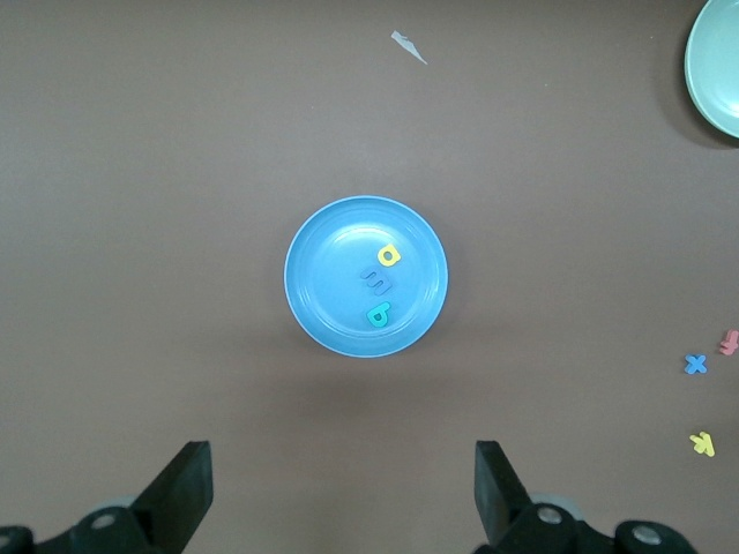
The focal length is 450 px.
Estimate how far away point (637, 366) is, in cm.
58.2
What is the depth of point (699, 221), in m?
0.561
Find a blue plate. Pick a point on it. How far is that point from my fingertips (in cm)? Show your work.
Where the fingertips would meet: pixel (344, 451), depth ≈ 16.4 cm
Blue plate: pixel (329, 278), depth ≈ 55.8 cm
Ahead = object depth - fingertip depth = 55.8 - 16.4 = 39.4 cm
Right of the fingertips ≈ -4.4 cm
Down from the fingertips ≈ -6.6 cm
Total distance = √(ahead² + right² + down²) = √(39.4² + (-4.4)² + (-6.6)²) = 40.2 cm
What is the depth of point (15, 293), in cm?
56.4
